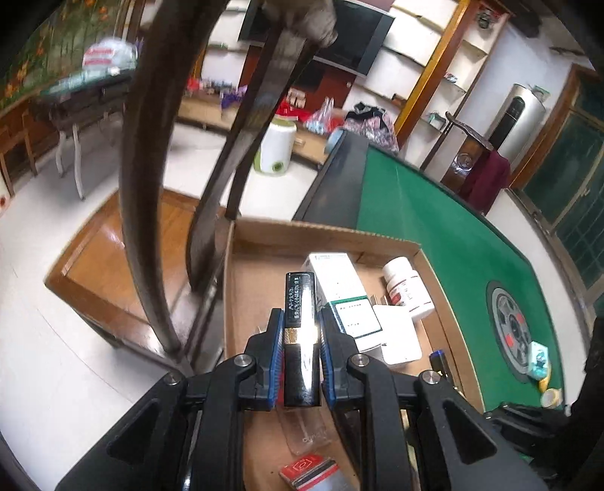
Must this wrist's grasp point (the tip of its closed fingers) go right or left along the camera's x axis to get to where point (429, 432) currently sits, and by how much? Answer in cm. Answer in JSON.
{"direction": "right", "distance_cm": 3.9}

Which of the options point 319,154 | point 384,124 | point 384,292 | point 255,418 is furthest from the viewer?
point 319,154

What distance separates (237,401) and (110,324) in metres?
0.45

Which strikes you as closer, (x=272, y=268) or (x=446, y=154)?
(x=272, y=268)

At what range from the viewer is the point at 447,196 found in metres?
0.55

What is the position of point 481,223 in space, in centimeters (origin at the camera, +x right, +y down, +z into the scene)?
(56.0, -9.7, 55.4)

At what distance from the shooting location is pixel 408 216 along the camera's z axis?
14.58 inches

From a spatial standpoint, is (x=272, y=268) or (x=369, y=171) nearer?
(x=272, y=268)

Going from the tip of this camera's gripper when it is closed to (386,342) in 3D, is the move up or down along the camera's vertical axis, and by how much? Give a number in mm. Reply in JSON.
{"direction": "down", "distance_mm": 25}

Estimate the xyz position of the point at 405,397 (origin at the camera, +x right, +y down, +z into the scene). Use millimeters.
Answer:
(36, 50, 64)

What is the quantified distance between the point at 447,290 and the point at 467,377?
5.89 inches

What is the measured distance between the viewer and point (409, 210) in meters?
0.39

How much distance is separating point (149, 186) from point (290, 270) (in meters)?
0.13

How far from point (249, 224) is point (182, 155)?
1808 mm

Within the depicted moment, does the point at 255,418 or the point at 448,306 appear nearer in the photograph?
the point at 255,418

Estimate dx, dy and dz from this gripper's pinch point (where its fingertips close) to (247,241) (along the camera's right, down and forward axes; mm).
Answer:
(-41, -45, 47)

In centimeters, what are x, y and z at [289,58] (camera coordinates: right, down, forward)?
(-1.3, -21.6, 18.9)

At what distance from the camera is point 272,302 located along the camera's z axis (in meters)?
0.17

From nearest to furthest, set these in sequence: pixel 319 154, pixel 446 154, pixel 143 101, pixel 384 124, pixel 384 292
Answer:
pixel 143 101, pixel 384 292, pixel 446 154, pixel 384 124, pixel 319 154

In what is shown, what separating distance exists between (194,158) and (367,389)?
188.6cm

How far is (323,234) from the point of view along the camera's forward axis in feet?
0.62

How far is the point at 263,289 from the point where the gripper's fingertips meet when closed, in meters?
0.05

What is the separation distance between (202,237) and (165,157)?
28.0 cm

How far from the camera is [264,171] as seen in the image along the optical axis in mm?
1638

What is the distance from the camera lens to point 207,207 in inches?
11.78

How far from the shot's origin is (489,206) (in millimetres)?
1008

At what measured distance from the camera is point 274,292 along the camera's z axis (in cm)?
17.7
